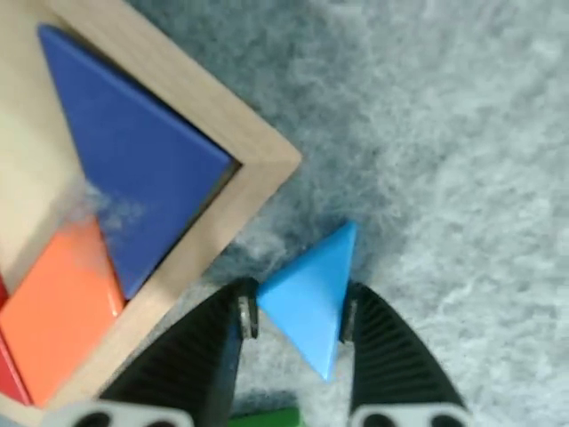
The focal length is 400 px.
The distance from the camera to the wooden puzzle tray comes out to 10.3cm.
